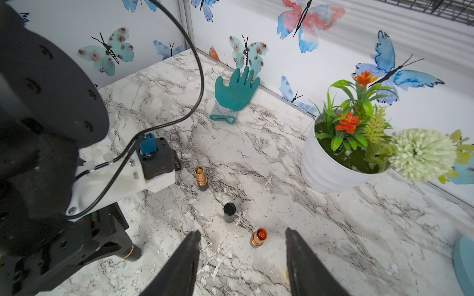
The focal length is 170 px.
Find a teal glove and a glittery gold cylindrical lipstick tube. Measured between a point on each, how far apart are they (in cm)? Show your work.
Teal glove: pixel (234, 96), depth ≈ 46.9 cm
Glittery gold cylindrical lipstick tube: pixel (201, 179), depth ≈ 28.6 cm
Difference in the image plane ≈ 19.4 cm
Depth difference = 46.9 − 28.6 = 18.3 cm
Straight-line distance = √(difference in the image plane² + depth difference²) = √(19.4² + 18.3²) = 26.7 cm
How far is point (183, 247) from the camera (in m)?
0.08
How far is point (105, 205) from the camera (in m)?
0.14
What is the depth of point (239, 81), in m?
0.51
